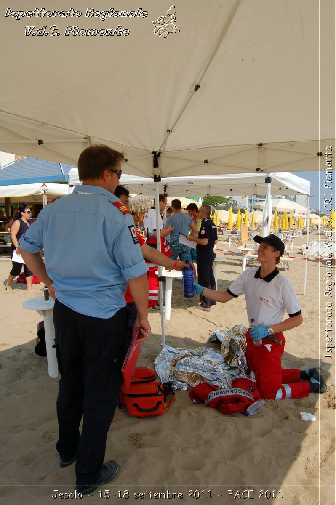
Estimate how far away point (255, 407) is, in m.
2.635
